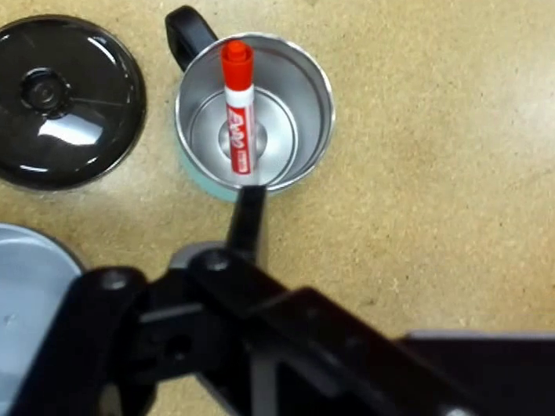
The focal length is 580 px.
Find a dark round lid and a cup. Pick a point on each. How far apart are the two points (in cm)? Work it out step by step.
Dark round lid: at (49, 97), depth: about 36.9 cm
Cup: at (293, 99), depth: about 37.8 cm
Difference across the image: about 15.6 cm
Depth difference = 37.8 - 36.9 = 0.9 cm
Straight-line distance = sqrt(difference across the image^2 + depth difference^2) = sqrt(15.6^2 + 0.9^2) = 15.6 cm
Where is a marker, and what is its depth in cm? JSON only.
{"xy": [237, 54], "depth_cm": 28.5}
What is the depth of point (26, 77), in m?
0.368
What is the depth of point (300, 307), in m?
0.094
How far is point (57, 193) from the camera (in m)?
0.384
